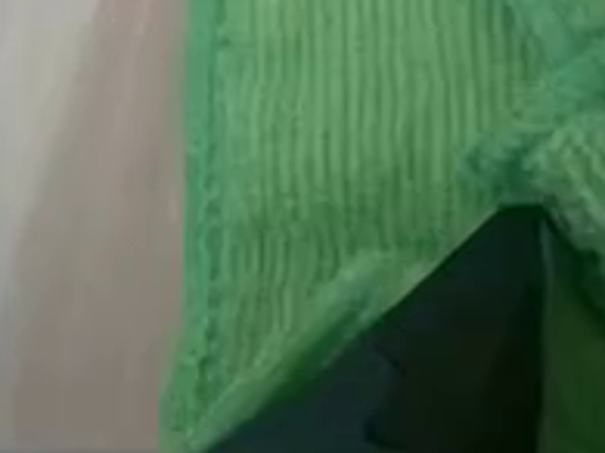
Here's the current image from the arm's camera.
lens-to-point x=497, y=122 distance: 11.1 centimeters
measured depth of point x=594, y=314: 10.3 centimeters
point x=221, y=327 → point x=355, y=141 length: 2.4 centimeters
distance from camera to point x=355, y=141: 11.5 centimeters
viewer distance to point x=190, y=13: 12.4 centimeters
